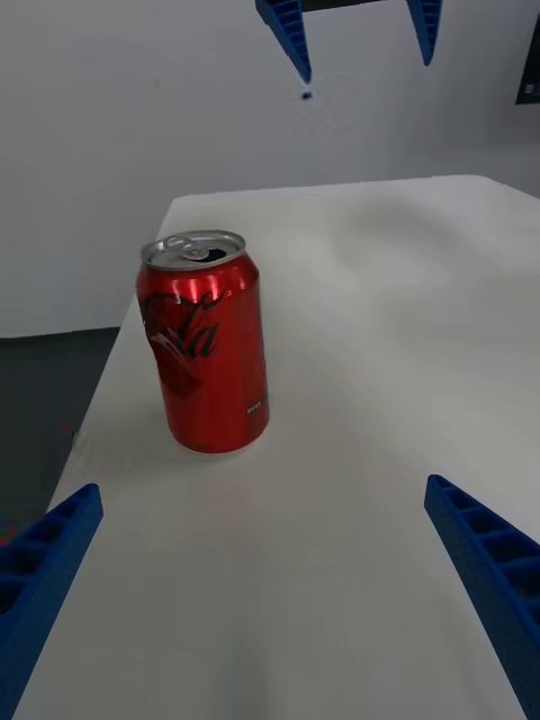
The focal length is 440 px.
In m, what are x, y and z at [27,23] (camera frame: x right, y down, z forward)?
(-0.730, -1.046, 1.344)

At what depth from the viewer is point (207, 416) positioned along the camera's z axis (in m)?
0.248

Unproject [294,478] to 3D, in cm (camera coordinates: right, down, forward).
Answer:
(1.6, 6.5, 25.1)

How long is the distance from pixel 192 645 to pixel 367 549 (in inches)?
3.52

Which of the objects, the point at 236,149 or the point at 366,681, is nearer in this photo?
the point at 366,681

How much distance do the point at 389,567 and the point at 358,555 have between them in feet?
0.050

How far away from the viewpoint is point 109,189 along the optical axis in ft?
5.554

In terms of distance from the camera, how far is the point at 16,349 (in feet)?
7.109

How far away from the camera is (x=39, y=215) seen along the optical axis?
1.764 meters

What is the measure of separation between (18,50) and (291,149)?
925mm

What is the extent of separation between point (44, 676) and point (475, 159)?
1.861 metres

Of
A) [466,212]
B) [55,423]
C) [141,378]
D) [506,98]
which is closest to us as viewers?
[141,378]

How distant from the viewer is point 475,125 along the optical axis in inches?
59.46

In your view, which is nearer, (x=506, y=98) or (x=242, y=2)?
(x=242, y=2)

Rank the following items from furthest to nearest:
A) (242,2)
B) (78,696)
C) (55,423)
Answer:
(55,423)
(242,2)
(78,696)

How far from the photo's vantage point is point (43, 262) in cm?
190.9

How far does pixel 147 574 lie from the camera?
0.674 feet

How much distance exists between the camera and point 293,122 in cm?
151.5

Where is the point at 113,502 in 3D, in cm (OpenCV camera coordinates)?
(-8.4, 7.6, 24.2)

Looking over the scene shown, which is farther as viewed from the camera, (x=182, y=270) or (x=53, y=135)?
(x=53, y=135)

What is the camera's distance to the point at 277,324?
403 millimetres

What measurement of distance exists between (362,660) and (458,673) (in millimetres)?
36
